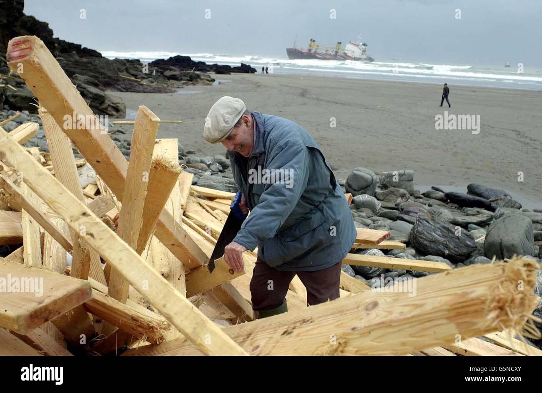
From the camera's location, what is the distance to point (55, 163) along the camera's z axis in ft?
11.3

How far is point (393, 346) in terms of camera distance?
140 cm

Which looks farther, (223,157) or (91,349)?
(223,157)

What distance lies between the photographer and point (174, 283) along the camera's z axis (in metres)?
3.24

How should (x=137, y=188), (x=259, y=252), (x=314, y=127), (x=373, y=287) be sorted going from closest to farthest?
(x=137, y=188), (x=259, y=252), (x=373, y=287), (x=314, y=127)

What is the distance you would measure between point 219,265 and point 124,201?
0.98 meters

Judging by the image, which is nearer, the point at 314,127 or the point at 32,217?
the point at 32,217

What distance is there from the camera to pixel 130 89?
2620cm

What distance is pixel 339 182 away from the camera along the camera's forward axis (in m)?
9.76

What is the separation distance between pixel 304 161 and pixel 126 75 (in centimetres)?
3206

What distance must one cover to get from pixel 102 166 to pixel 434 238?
4.94 meters

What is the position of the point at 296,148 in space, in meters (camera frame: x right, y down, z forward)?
(0.15, -0.29, 2.79)

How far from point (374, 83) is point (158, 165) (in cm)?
3271

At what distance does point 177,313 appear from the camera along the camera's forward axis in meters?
1.59

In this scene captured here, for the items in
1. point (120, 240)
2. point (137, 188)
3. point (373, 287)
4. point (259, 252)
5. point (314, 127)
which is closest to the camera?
point (120, 240)

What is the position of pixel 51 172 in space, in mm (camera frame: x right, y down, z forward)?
(-2315, -249, 4926)

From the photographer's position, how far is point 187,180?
569 cm

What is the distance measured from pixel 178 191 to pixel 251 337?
9.15 ft

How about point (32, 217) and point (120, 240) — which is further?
point (32, 217)

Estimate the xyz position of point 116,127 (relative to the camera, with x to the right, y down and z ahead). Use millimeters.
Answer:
(-4698, -2080, 14141)

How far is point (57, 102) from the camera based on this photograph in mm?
2195

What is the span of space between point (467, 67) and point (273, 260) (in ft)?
191
